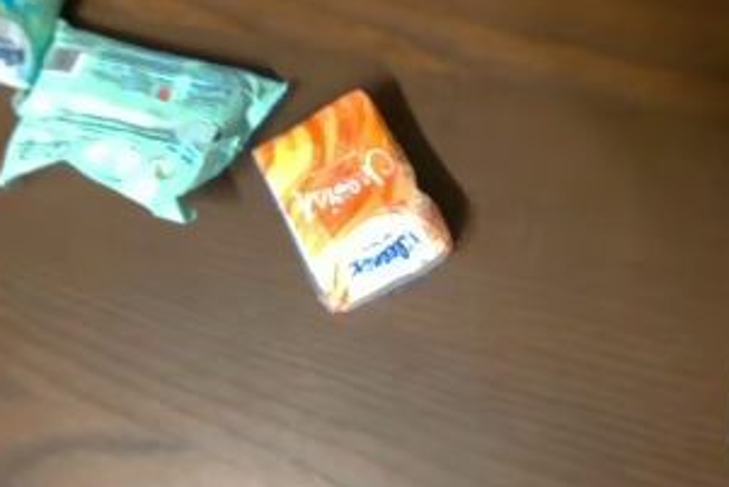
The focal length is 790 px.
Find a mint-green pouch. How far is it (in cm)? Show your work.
Location: (146, 115)
Edge pixels: (124, 195), (162, 52)
Size in the image = sqrt((162 - 124)^2 + (195 - 52)^2) = 148 px
Real size ≈ 6.5 cm
Depth = focal length * real size / size in the image = 790 * 6.5 / 148 = 34.7 cm
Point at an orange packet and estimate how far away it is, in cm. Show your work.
Location: (371, 233)
Edge pixels: (311, 117), (395, 287)
Size in the image = sqrt((395 - 311)^2 + (287 - 117)^2) = 190 px
Real size ≈ 7.3 cm
Depth = focal length * real size / size in the image = 790 * 7.3 / 190 = 30.4 cm
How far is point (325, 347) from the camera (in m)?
0.32
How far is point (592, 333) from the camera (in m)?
0.30
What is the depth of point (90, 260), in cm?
35.5
